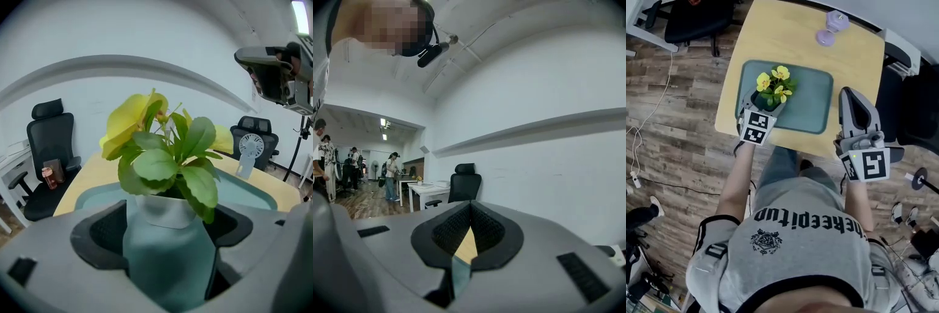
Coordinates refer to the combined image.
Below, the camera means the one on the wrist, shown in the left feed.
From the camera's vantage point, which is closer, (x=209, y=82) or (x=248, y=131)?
(x=248, y=131)

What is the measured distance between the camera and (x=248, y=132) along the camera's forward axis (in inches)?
28.34

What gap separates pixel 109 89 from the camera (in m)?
0.756

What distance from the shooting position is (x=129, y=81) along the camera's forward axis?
78.3 centimetres

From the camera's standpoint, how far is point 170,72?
2.836 feet

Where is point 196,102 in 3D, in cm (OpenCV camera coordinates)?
(55.4, -77.2, 112.0)

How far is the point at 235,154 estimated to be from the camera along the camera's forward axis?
828mm

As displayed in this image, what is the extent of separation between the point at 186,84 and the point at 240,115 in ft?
5.844

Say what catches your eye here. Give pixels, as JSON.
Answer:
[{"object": "small white pot", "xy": [162, 211]}]

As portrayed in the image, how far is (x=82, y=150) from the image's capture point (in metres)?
0.871

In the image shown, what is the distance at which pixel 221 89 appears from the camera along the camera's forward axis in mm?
1137

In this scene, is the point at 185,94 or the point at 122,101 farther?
the point at 185,94

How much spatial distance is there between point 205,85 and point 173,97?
1.994ft

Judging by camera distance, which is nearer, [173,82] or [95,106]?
[95,106]

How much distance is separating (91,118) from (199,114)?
54.11 inches

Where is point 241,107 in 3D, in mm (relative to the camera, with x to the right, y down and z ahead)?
(2054, -1219, 1547)

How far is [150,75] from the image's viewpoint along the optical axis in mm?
819

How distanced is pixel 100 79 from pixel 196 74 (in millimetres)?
1087
